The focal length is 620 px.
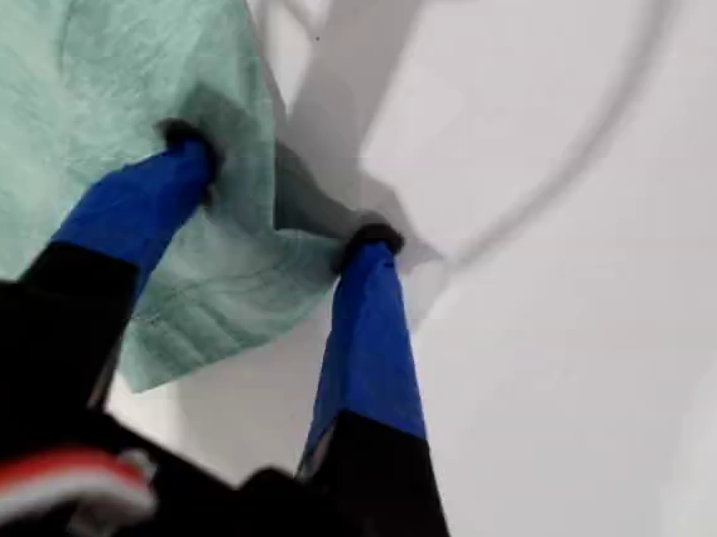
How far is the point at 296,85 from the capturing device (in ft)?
0.532

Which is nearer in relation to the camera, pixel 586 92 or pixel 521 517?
pixel 586 92

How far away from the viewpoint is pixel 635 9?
140 mm

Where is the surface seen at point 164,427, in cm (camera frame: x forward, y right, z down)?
(23.7, -7.5, 6.2)

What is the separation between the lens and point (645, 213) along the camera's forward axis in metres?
0.160

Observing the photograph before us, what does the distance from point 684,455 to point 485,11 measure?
0.144 metres

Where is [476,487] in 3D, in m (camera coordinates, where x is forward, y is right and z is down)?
(0.214, 0.041, 0.076)

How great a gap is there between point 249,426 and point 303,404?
27 mm

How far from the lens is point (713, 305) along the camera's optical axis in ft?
0.551

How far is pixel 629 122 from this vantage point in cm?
15.1

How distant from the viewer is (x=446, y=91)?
0.155m

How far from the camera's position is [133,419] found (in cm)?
23.8

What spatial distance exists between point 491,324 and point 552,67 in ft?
0.240

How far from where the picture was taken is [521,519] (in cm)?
21.7

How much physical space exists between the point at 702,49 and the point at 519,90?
0.040 metres
